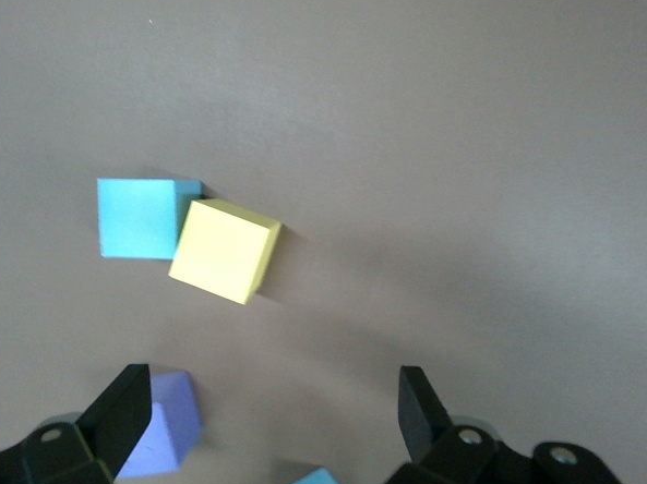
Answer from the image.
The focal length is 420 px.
Q: need to line up on the blue block at (141, 212), how much each way
(in centimeters) Answer in a sentence.
A: Pointing the fingers straight at the blue block at (141, 212) calls for a shift of 10.9 cm left and 6.5 cm up.
Q: Can you tell me how I should move the hand, sideways, vertically and forward or back, to get to the yellow foam cube, in centimeters? Answer in a sentence.
A: To touch the yellow foam cube, the robot must shift its gripper 4.3 cm left, 4.4 cm up and 15.1 cm forward.
Q: How far forward must the end effector still travel before its fingertips draw level with the blue block at (141, 212), in centimeters? Answer in a sentence.
A: For the fingertips to be even with the blue block at (141, 212), the arm must advance 15.7 cm.
